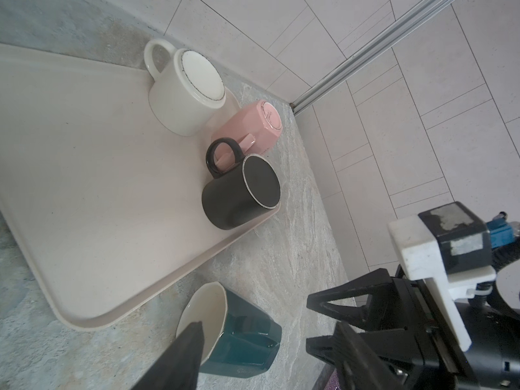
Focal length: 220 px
- If you spun the picture half a turn, which of the pink mug seen at (253, 126) or the black mug seen at (243, 192) would sit higher in the frame?
[1] the black mug
[2] the pink mug
- [1]
- Looking through the wrist camera, on which side of the gripper would you not find the white mug seen at (186, 94): right or left?
[1] left
[2] right
- [2]
- Which has less clearance from the photo's top edge, the black mug seen at (243, 192) or the pink mug seen at (253, 126)?
[1] the black mug
[2] the pink mug
- [2]
- Should the camera pan left to bring the beige tray seen at (95, 180) to the centre of the shot?
[1] yes
[2] no
- [1]
